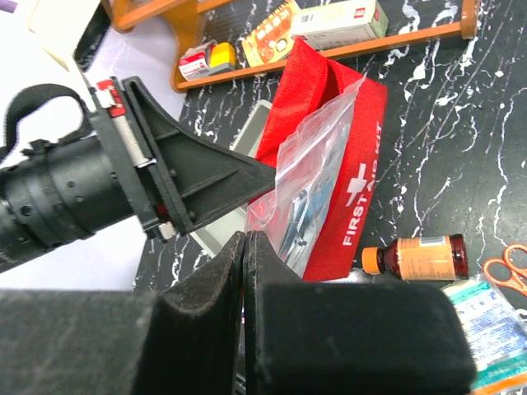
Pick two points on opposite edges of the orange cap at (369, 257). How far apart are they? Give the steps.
Actual size ~ 2.7 cm
Edges: (369, 248), (371, 273)
Apparent size = sqrt((371 - 369)**2 + (273 - 248)**2) = 25 px
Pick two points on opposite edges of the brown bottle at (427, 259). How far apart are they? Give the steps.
Actual size ~ 9.8 cm
Edges: (363, 264), (466, 256)
Apparent size = sqrt((466 - 363)**2 + (264 - 256)**2) = 103 px
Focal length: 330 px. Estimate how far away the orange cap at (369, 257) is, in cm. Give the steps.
Depth = focal length * actual size / apparent size = 330 * 2.7 / 25 = 35.6 cm
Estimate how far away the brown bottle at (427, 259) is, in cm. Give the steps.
Depth = focal length * actual size / apparent size = 330 * 9.8 / 103 = 31.4 cm
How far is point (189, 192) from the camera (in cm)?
20.5
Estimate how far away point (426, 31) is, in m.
0.356
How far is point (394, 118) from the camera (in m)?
0.393
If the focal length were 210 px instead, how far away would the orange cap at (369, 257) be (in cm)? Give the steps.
Depth = focal length * actual size / apparent size = 210 * 2.7 / 25 = 22.7 cm
